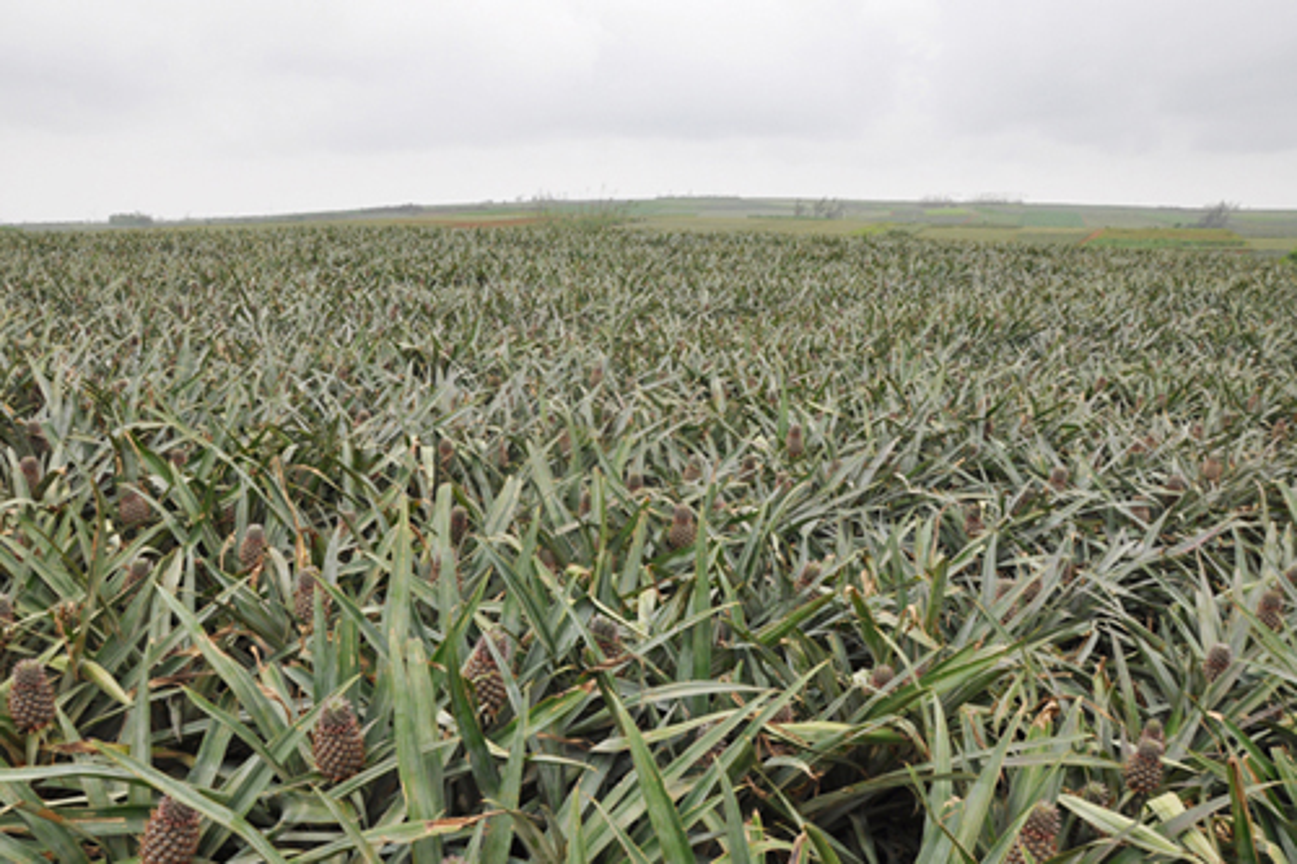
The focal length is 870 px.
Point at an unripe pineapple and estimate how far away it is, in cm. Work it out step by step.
Location: (486, 675)
Endpoints: (483, 634), (488, 722)
Size in the image = √((488 - 483)² + (722 - 634)²) = 88 px
Real size ≈ 15.0 cm
Distance from the camera = focal length · real size / size in the image = 870 · 15.0 / 88 = 148.3 cm
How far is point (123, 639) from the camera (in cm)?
168.8
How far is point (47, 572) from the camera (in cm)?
179.3
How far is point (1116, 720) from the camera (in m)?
1.706
